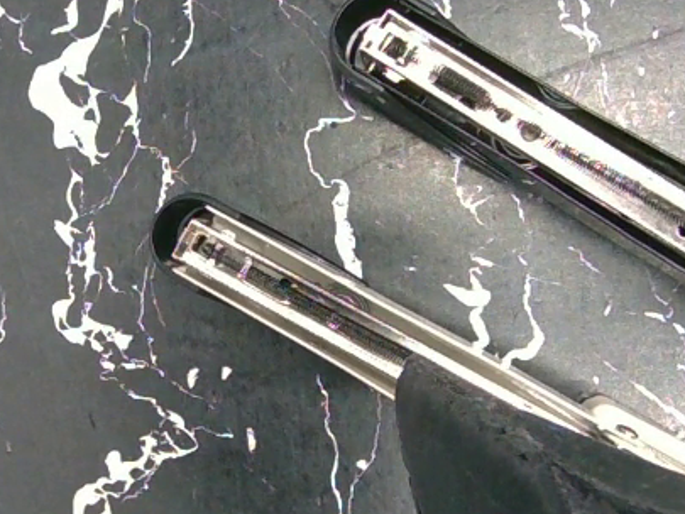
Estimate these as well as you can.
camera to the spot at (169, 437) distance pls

246 mm

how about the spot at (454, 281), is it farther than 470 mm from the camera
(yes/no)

no

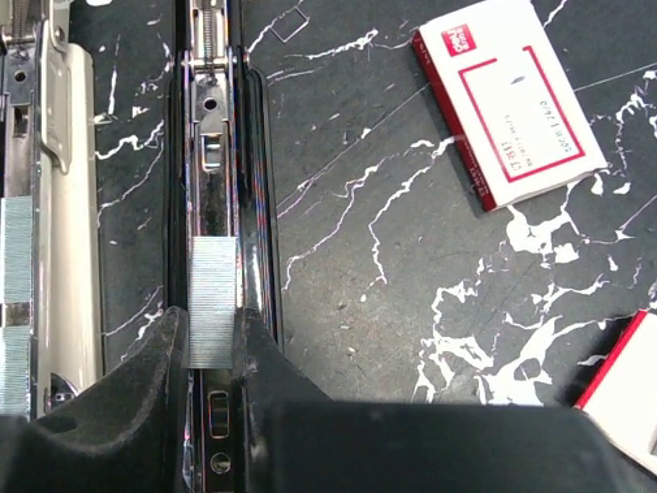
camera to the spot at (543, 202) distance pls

206 mm

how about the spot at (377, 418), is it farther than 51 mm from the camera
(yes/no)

no

